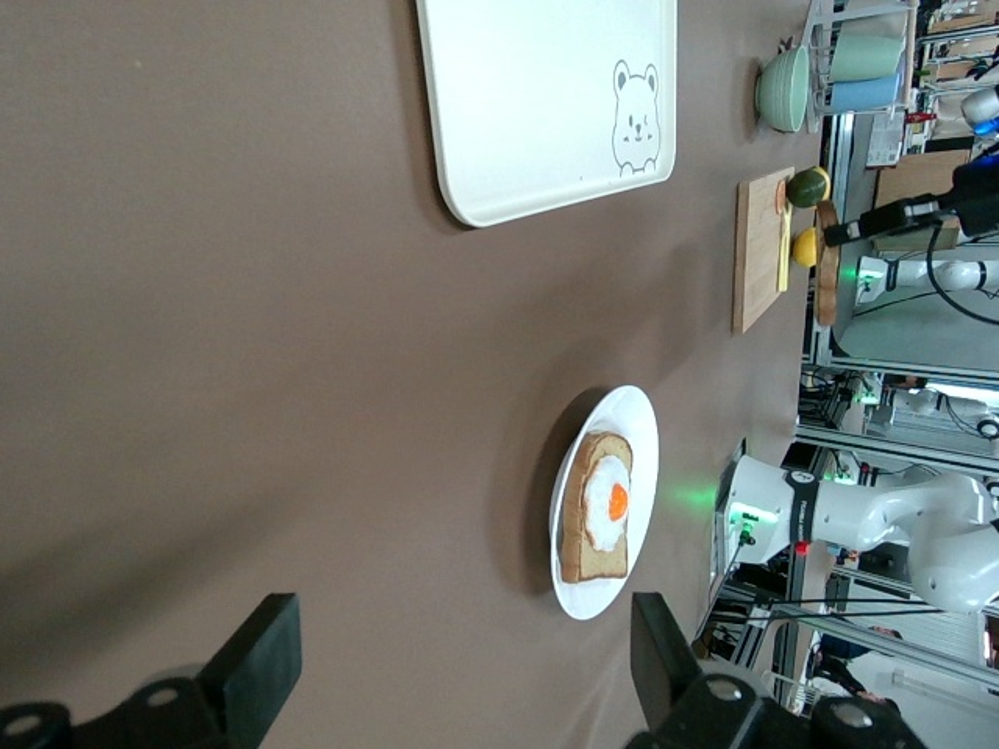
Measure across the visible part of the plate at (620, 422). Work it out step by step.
Actual span ~ 21.9 cm
Edge pixels: (576, 619), (627, 386)
Span in pixels = sqrt((627 - 576)**2 + (619 - 386)**2) = 239 px
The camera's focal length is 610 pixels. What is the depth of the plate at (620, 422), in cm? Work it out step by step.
Distance from the camera = focal length * actual span / span in pixels = 610 * 21.9 / 239 = 55.9 cm
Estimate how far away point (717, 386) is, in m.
0.948
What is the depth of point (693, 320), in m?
0.809
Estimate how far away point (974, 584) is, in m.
0.823
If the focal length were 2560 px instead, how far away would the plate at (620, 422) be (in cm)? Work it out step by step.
Distance from the camera = focal length * actual span / span in pixels = 2560 * 21.9 / 239 = 234.6 cm
